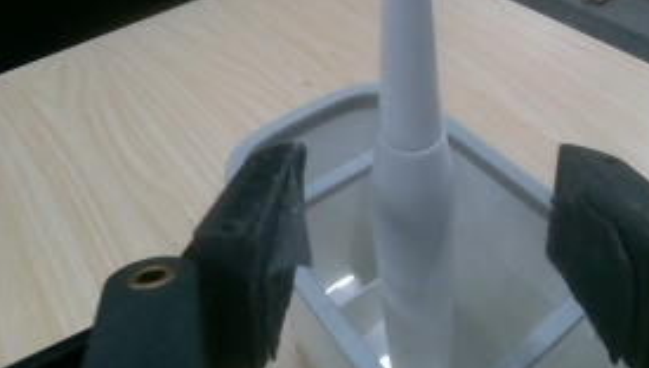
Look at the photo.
Q: What is the distance between the white holder at pixel (336, 116) and the spot at pixel (643, 8), measured point to point in cm? Answer in a sentence.
A: The distance from the white holder at pixel (336, 116) to the spot at pixel (643, 8) is 164.6 cm.
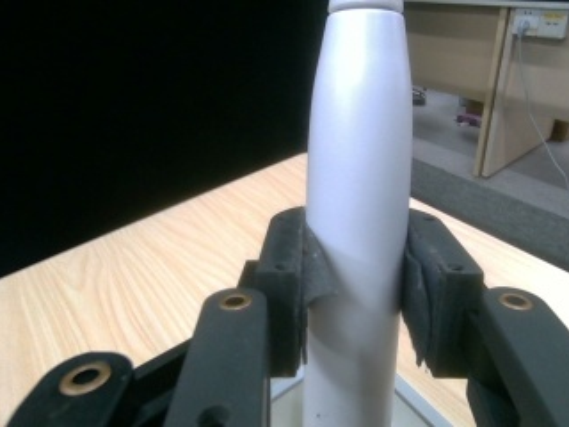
Q: What is the distance between the toothbrush handle at pixel (354, 205) and the spot at pixel (235, 168), measured point to point in cm? Answer in a sentence.
A: The distance from the toothbrush handle at pixel (354, 205) to the spot at pixel (235, 168) is 59.1 cm.
